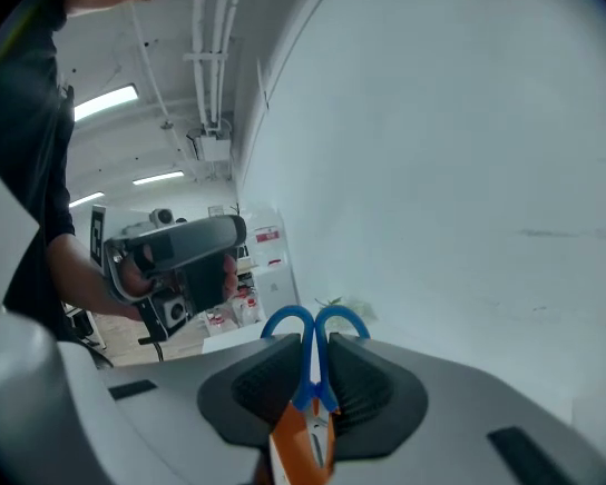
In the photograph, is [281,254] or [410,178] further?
[281,254]

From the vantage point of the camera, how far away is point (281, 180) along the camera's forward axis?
3.888 feet

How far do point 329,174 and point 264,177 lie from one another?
1125 mm

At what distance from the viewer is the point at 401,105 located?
1.018 feet

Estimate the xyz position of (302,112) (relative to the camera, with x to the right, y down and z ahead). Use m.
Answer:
(-0.010, -0.649, 0.732)

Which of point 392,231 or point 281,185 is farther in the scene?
point 281,185

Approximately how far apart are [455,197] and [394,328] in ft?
1.412

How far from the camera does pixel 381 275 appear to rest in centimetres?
49.7

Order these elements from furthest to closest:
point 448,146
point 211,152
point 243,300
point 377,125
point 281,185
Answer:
point 211,152 → point 243,300 → point 281,185 → point 377,125 → point 448,146

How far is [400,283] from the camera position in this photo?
432mm

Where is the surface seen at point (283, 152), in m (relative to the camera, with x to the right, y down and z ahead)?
(-0.134, -0.598, 1.056)

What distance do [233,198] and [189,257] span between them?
5645 millimetres

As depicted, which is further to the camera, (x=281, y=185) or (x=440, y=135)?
(x=281, y=185)

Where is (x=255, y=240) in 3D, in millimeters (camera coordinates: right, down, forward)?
(-366, -14, 1285)

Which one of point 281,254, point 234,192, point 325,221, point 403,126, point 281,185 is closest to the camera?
point 403,126

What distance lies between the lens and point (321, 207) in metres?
0.767

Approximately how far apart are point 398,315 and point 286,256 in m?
1.043

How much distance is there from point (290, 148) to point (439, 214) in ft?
2.955

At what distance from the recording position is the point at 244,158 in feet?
8.447

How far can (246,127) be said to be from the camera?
6.733 ft

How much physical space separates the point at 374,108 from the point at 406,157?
18.3 cm

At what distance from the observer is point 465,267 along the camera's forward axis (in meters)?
0.259

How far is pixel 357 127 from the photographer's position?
46.3 centimetres
